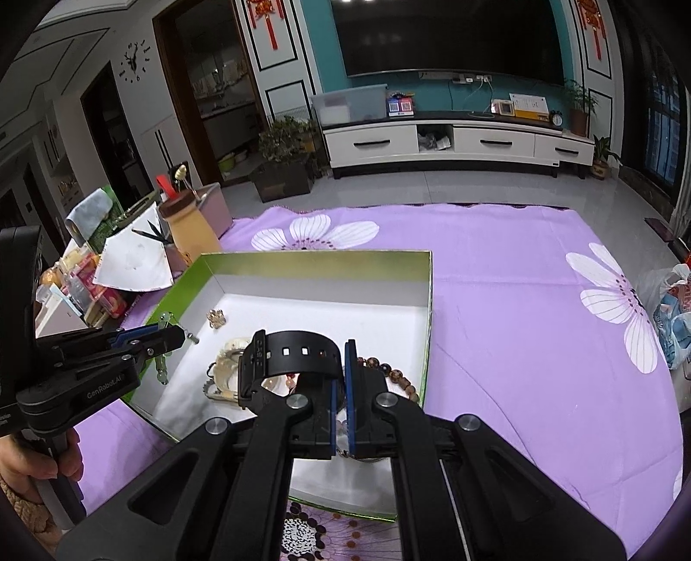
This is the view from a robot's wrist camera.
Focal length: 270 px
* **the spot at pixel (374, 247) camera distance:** 369 millimeters
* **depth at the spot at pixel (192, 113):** 1937 millimeters
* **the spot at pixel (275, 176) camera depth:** 1649 millimeters
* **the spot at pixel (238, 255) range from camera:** 287 millimeters
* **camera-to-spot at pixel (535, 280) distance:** 260 millimeters
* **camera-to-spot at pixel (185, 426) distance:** 207 millimeters
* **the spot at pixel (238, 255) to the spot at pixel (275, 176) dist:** 1552 millimeters
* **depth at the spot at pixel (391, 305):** 278 millimeters
